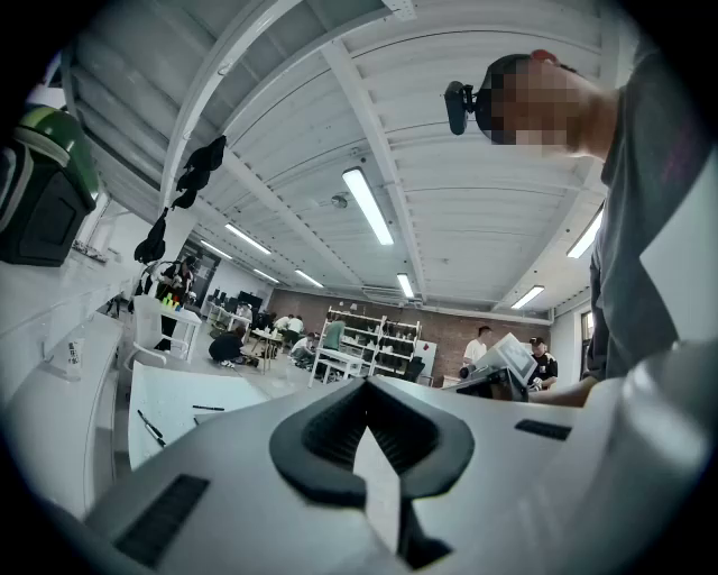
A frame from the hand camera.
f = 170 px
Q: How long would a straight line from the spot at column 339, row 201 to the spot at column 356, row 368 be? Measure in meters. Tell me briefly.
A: Best guess: 2.86 m.
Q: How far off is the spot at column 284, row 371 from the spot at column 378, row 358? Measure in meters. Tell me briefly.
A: Approximately 2.42 m.
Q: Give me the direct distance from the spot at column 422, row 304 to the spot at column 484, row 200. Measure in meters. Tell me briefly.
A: The distance is about 3.44 m.
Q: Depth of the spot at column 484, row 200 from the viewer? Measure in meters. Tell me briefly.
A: Estimated at 1.58 m.
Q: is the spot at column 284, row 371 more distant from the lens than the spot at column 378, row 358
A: No
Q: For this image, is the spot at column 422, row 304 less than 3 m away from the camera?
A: No
